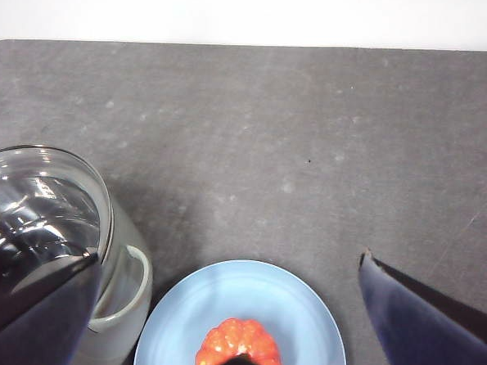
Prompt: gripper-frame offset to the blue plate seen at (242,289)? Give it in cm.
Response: Estimate: 1.3 centimeters right, 17.6 centimeters down and 22.6 centimeters forward.

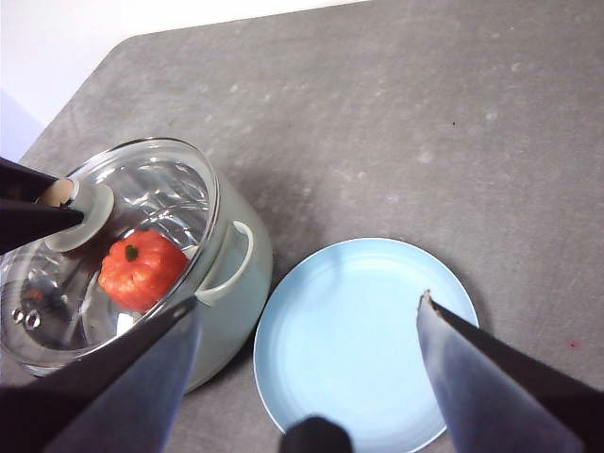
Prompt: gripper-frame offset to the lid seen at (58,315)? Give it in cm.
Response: Estimate: 24.1 centimeters left, 15.8 centimeters down and 23.7 centimeters forward.

